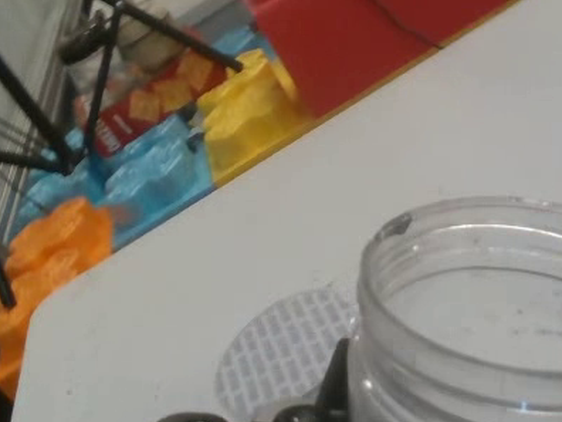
In the real scene, the spot at <101, 414> and the spot at <278, 127> are separated by 52.4 centimetres, point to point.
From the camera's viewpoint, the farther of the spot at <329, 307> and the spot at <432, 148> is the spot at <432, 148>.
The depth of the spot at <101, 414> is 59.0 centimetres.
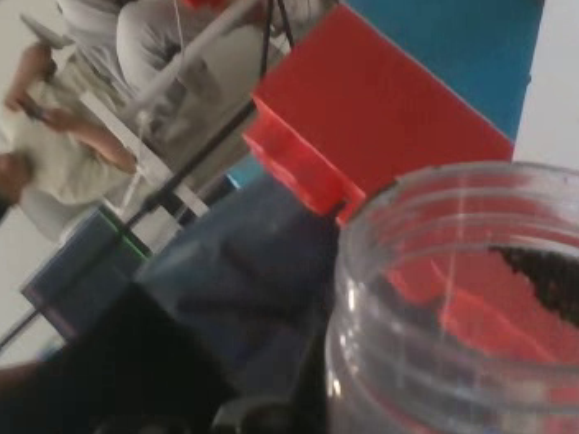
In the real scene, the spot at <326, 255> and the spot at <301, 175> are separated by 17.3 centimetres, point to point.
From the camera's viewpoint, the farther of the spot at <326, 255> and the spot at <81, 124> is the spot at <81, 124>.
The depth of the spot at <301, 175> is 106.5 centimetres.
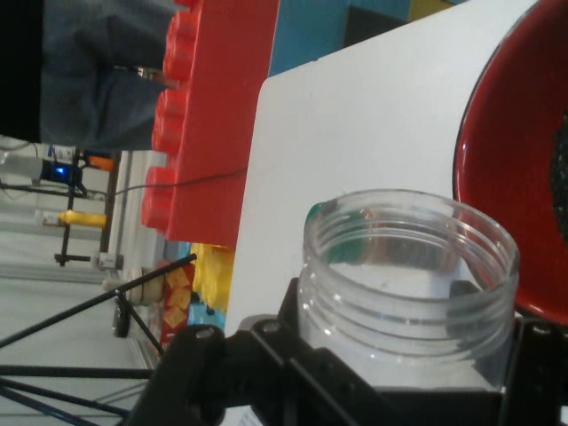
In the real scene, the spot at <62, 330> and the spot at <454, 55> are separated by 186.6 centimetres, point to point.
From the camera's viewpoint, the farther of the spot at <90, 132> and the spot at <282, 106> is the spot at <90, 132>.
The depth of the spot at <155, 134> is 101.6 centimetres.
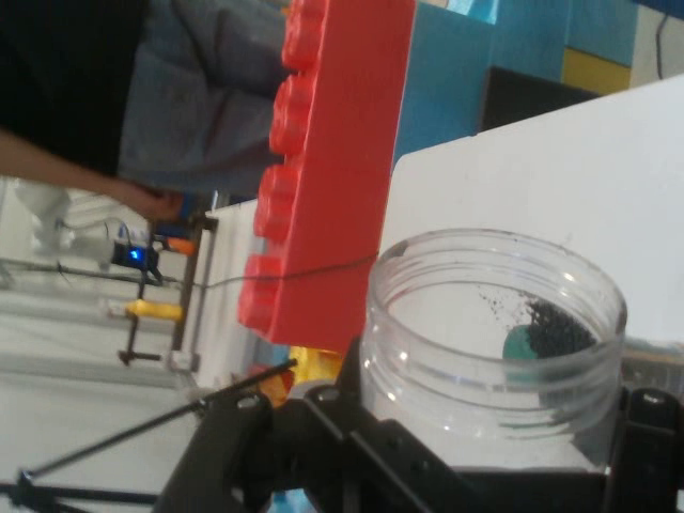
In the real scene, the spot at <414, 221> and the spot at <25, 174> are separated by 65.7 centimetres, point to point.
From the camera's viewpoint, the farther of the spot at <322, 233> and the spot at <252, 189> is the spot at <252, 189>.
The depth of the spot at <594, 138> is 45.4 centimetres.
